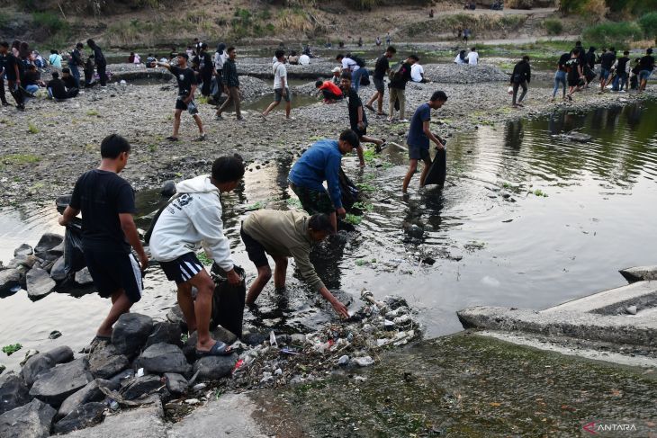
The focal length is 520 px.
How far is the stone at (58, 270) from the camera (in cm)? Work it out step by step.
Edge pixels: (57, 258), (60, 281)
True size: about 31.5 cm
Size in the image = sqrt((60 - 57)^2 + (281 - 258)^2) = 23 px
Depth = focal length * true size / size in the image = 520 * 31.5 / 23 = 712.2 cm
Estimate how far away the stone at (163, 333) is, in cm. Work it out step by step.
Edge pixels: (146, 343), (181, 342)
True size: about 35.6 cm
Size in the image = sqrt((181 - 146)^2 + (343 - 342)^2) = 35 px
Depth = focal length * true size / size in the image = 520 * 35.6 / 35 = 528.9 cm
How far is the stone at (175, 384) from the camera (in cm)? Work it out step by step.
Edge pixels: (165, 383), (188, 383)
True size: about 21.5 cm
Size in the image = 188 - 165 = 23 px
Depth = focal length * true size / size in the image = 520 * 21.5 / 23 = 486.1 cm
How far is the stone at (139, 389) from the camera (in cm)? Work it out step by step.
Edge pixels: (121, 394), (161, 378)
True size: about 38.9 cm
Size in the image = sqrt((161 - 121)^2 + (394 - 378)^2) = 43 px
Depth = focal length * true size / size in the image = 520 * 38.9 / 43 = 470.4 cm
